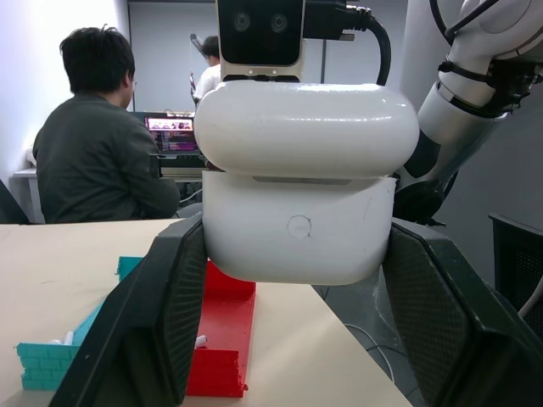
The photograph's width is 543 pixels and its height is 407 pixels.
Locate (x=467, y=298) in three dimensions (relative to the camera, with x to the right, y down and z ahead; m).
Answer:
(0.036, 0.017, 0.060)

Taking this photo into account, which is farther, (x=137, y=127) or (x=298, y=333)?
(x=137, y=127)

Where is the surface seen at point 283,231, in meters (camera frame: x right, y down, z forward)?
(0.003, 0.007, 0.086)

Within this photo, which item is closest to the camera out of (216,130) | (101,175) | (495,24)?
(216,130)

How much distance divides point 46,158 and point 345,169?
1.048 meters

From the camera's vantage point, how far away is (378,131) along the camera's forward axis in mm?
75

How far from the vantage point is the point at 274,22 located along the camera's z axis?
0.514 ft

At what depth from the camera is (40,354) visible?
0.244 m

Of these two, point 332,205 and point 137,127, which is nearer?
point 332,205

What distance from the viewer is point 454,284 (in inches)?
2.48

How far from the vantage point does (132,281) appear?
0.067 metres

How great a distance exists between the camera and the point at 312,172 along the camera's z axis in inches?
3.14

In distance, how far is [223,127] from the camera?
75mm

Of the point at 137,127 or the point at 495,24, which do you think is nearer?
the point at 495,24

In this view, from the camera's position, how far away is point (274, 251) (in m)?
0.087

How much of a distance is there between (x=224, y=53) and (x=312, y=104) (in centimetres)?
10.6

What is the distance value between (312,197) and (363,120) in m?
0.022

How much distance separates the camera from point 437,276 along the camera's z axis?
67mm

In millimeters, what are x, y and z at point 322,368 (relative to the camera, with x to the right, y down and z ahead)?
(46, 144, 294)

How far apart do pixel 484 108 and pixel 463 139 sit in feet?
0.109

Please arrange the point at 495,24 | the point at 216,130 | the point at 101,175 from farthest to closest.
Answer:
the point at 101,175
the point at 495,24
the point at 216,130

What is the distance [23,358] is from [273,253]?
0.260 meters

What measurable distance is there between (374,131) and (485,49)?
0.873ft
